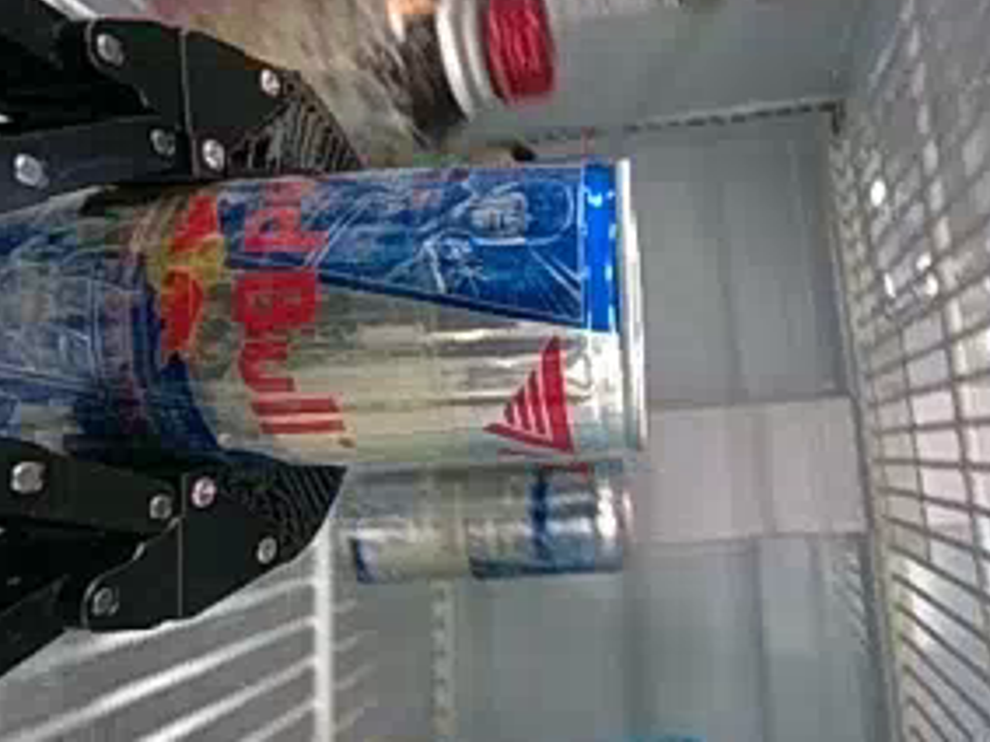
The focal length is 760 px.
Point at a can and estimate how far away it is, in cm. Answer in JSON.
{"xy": [369, 320], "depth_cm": 11.7}
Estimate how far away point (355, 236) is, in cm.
12.0
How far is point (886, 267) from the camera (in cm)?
42.9
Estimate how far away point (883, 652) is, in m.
0.474
